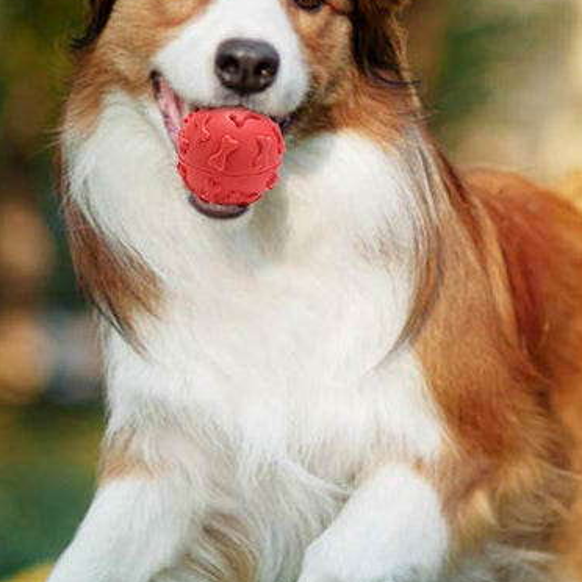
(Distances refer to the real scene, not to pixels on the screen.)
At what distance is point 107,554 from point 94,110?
102 centimetres

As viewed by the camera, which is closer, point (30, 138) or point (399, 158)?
point (399, 158)

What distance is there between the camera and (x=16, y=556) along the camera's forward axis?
265 inches

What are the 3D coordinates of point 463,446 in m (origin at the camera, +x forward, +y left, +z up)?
(3.84, -0.39, -0.35)

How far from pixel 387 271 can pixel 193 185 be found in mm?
486

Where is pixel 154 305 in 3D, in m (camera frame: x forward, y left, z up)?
(3.84, 0.31, -0.03)

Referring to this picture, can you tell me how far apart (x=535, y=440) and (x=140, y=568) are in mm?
1035

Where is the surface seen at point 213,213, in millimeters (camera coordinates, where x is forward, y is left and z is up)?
(3680, 166, 166)

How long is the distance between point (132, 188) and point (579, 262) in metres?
1.37

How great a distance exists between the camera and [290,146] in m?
3.84

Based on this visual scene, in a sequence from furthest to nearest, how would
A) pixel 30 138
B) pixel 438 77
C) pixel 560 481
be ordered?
pixel 30 138 > pixel 438 77 > pixel 560 481

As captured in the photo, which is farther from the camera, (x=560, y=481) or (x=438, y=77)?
(x=438, y=77)

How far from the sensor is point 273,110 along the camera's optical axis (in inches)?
143

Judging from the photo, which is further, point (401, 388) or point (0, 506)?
point (0, 506)

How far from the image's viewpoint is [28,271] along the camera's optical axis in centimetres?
1926

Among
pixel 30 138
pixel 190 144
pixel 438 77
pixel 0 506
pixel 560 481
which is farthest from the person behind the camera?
pixel 30 138

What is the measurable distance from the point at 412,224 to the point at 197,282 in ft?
1.63

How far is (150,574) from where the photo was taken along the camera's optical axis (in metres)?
3.82

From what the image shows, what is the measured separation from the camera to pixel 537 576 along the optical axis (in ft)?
14.8

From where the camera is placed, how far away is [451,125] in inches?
653

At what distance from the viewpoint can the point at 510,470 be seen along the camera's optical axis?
4.02 metres

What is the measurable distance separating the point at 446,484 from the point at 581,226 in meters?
1.23

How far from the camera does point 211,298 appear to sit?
3.81m
